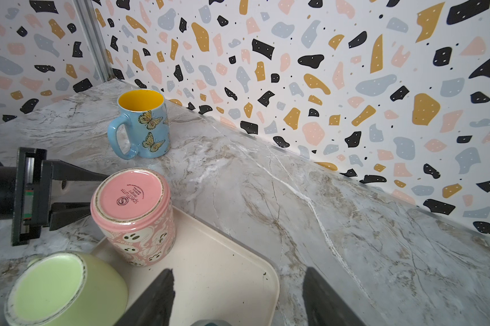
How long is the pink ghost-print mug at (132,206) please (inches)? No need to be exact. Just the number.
5
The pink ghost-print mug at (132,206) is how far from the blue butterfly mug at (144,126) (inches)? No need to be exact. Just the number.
8
